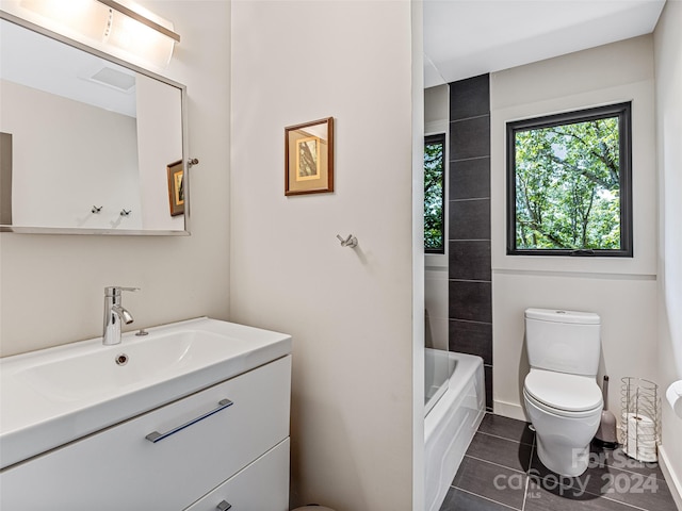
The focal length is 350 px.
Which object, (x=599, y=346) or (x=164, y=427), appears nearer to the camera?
(x=164, y=427)

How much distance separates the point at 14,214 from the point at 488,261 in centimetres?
255

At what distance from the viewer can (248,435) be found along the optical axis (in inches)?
42.2

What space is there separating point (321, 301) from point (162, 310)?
621 millimetres

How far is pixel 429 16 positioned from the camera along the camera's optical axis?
6.45 ft

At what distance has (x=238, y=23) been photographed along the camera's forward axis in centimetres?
161

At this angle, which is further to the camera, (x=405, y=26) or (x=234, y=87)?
(x=234, y=87)

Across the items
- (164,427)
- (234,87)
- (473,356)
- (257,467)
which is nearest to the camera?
(164,427)

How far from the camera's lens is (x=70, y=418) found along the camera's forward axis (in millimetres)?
688

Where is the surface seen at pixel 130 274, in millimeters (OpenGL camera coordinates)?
(-764, -68, -1285)

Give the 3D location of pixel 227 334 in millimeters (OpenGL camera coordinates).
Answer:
(-412, -288, -1284)

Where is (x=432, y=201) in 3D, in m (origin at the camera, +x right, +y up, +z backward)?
(0.51, 0.30, -1.99)

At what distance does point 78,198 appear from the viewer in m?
1.13

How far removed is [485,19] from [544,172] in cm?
110

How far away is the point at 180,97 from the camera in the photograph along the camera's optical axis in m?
1.41

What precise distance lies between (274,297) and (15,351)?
82 centimetres

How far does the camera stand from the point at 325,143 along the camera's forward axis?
1.34 metres

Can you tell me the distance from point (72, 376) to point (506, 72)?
296 cm

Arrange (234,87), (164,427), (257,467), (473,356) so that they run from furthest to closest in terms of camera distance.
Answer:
(473,356) → (234,87) → (257,467) → (164,427)

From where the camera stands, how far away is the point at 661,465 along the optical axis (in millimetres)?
1915

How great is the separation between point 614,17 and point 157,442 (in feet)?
9.34

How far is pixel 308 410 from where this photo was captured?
141 centimetres

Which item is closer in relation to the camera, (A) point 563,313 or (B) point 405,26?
(B) point 405,26
